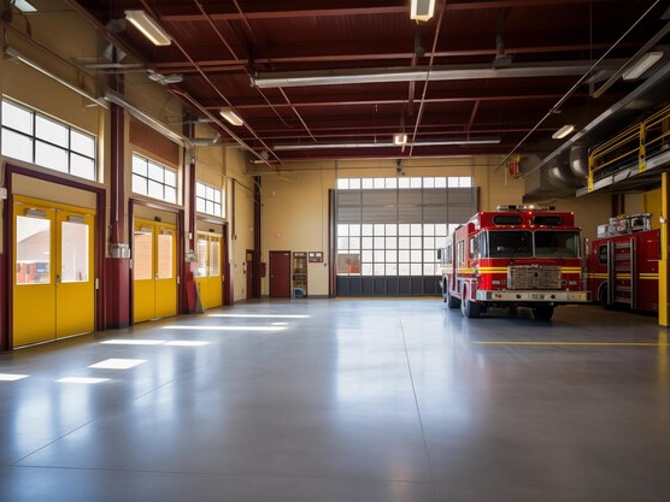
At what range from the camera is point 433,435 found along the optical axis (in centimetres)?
420

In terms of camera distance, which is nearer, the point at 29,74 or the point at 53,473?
the point at 53,473

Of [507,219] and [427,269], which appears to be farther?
[427,269]

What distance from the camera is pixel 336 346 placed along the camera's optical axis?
9.04 metres

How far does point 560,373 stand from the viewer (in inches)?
258

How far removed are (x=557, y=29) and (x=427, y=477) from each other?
1111 centimetres

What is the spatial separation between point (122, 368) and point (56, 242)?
15.1ft

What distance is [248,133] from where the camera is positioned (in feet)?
59.3

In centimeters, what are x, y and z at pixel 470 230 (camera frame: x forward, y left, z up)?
(1270, -392, 59)

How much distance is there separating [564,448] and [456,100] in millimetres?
12404

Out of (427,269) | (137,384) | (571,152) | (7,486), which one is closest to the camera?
(7,486)

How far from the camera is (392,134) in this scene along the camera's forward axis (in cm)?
1731

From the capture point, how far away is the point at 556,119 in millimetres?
17102

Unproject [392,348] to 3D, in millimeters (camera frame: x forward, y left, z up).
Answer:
(8748, -1138, -1932)

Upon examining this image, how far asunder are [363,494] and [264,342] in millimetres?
6663

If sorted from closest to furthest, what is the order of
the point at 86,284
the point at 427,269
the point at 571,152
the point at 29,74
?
the point at 29,74, the point at 86,284, the point at 571,152, the point at 427,269

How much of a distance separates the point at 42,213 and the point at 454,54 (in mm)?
10034

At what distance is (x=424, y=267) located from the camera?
78.3 feet

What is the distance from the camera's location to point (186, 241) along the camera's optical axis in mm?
15461

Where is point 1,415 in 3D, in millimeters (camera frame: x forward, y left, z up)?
(4857, 3579, -1775)

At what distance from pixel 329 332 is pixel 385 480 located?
7.61m

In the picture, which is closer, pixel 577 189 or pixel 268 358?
pixel 268 358

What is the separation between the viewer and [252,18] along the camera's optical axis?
32.9 ft
